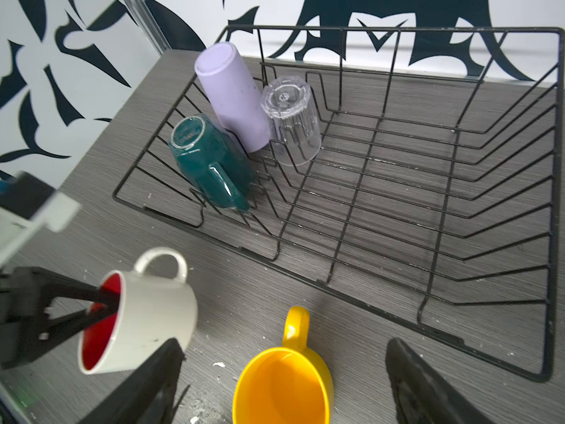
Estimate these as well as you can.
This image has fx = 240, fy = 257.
**Question:** does the dish rack at (x=557, y=184) sit further than 300 millimetres away from the lens
**Answer:** No

**Question:** Quick one: depth of the upright yellow mug at (x=283, y=389)?
**Answer:** Approximately 268 millimetres

**Question:** What depth does the camera see the spot at (x=18, y=119) at?
**Answer:** Approximately 495 millimetres

**Question:** Say how far the upright yellow mug at (x=283, y=389) is from the dish rack at (x=557, y=184).
**Answer:** Approximately 315 millimetres

**Question:** Taking 700 millimetres as the threshold, is the spot at (x=90, y=381) beyond it from the camera?
**Answer:** No

